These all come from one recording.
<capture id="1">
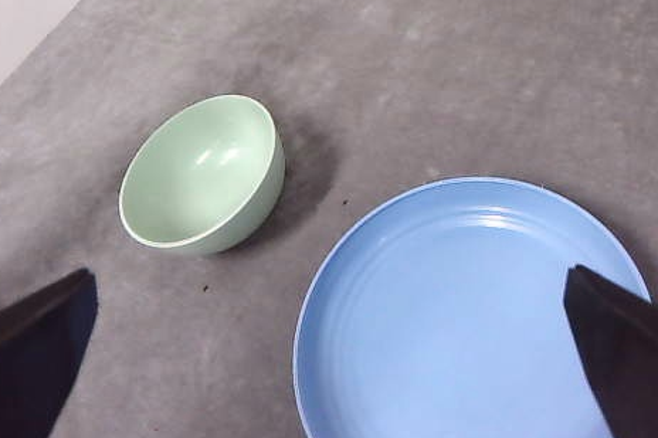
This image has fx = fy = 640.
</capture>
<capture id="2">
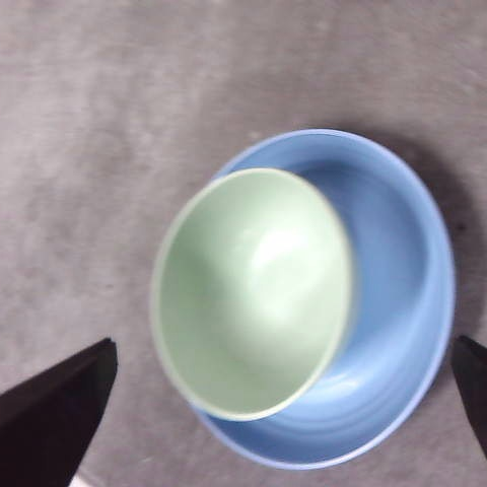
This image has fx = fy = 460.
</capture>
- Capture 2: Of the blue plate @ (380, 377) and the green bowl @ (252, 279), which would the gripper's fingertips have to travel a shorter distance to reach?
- the blue plate
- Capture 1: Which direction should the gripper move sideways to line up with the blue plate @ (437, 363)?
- right
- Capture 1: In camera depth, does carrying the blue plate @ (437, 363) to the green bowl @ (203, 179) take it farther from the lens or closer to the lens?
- farther
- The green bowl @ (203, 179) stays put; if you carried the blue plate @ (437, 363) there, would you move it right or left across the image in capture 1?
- left
